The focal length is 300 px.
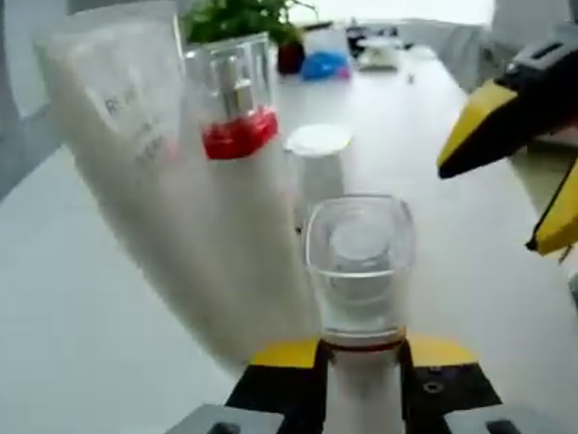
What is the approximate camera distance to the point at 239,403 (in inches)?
2.79

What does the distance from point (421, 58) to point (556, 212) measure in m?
1.14

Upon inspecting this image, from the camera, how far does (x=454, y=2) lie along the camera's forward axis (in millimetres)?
1450

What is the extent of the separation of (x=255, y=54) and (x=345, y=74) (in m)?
0.69

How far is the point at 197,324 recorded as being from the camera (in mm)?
110

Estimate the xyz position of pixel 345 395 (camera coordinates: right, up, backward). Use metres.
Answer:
(0.027, -0.101, -0.146)

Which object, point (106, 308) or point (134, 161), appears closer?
point (134, 161)

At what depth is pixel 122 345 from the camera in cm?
19.3

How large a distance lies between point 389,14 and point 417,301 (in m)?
2.16

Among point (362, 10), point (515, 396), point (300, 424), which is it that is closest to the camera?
point (300, 424)

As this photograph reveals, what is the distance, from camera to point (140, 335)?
19.9cm

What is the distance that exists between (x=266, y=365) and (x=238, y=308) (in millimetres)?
33

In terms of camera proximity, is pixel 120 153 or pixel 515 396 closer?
pixel 120 153

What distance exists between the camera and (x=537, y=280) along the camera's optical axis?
0.17 meters

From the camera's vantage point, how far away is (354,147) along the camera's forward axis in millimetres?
381

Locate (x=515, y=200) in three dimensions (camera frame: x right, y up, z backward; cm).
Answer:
(23.1, 1.7, -24.5)

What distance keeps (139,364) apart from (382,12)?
7.384 ft

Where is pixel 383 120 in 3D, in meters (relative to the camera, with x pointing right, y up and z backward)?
(0.149, 0.156, -0.449)

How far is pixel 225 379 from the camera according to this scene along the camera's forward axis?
165 mm

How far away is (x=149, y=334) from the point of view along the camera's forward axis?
0.20m

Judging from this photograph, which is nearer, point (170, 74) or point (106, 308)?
point (170, 74)

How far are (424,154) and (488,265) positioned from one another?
0.19 meters

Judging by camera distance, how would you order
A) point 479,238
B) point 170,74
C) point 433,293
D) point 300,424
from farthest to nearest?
point 479,238 → point 433,293 → point 170,74 → point 300,424
